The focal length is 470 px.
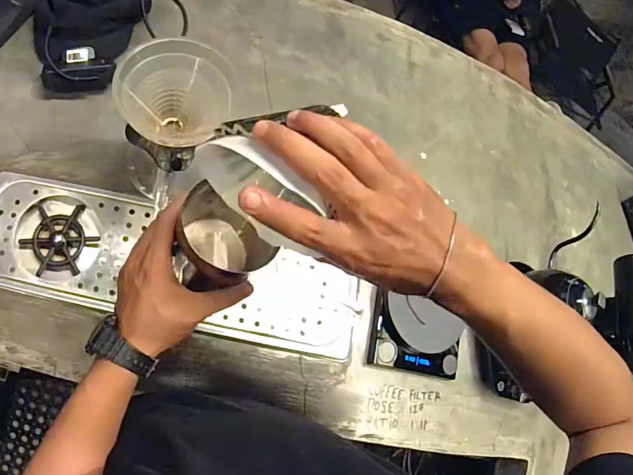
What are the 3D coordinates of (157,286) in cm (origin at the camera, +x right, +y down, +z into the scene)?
(-13.9, 4.3, 39.0)

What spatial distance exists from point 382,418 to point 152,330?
380 mm

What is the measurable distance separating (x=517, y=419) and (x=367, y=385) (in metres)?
0.324

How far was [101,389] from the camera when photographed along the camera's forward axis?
0.355 metres

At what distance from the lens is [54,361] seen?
49.2cm

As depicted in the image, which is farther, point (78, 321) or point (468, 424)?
point (468, 424)

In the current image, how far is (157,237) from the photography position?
1.282ft

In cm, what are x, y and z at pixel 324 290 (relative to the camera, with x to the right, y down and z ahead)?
(1.2, 7.1, 64.0)

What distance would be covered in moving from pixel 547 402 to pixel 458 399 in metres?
0.358

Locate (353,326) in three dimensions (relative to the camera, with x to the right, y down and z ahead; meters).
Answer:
(0.054, 0.120, 0.641)

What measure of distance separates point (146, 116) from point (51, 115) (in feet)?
0.735

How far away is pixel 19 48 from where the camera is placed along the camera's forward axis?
58.0 cm

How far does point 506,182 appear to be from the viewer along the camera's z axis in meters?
0.846

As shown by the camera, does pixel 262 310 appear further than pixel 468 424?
No

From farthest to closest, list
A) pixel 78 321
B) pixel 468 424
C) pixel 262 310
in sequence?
pixel 468 424, pixel 262 310, pixel 78 321

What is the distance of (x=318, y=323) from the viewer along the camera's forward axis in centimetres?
62.3

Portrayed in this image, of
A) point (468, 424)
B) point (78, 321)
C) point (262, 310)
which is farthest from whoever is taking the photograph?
point (468, 424)

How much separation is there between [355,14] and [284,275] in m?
0.539

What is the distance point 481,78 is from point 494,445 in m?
0.689

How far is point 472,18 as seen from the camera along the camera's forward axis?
190.4cm

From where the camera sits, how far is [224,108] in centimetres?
47.6

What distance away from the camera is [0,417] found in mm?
1041
